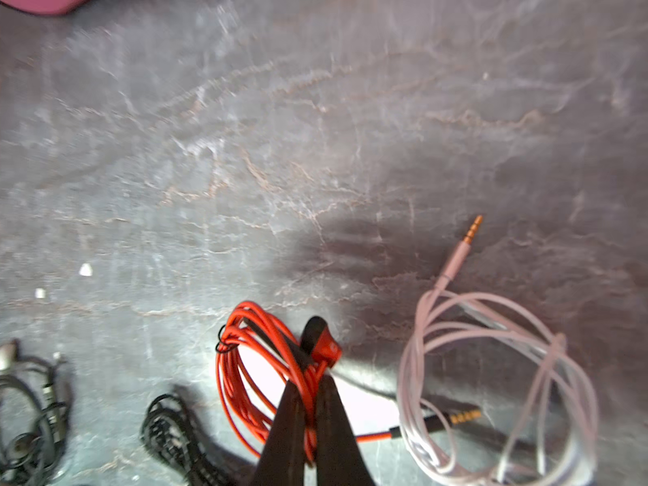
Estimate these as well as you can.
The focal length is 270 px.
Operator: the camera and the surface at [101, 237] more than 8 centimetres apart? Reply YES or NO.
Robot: YES
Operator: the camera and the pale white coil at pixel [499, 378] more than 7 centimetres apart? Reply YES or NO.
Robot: YES
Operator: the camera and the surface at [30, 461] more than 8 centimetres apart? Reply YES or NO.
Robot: YES
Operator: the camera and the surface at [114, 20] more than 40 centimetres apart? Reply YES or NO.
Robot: NO
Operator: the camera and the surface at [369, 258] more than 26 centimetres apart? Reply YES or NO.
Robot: NO
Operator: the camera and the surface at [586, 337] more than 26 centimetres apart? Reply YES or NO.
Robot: NO
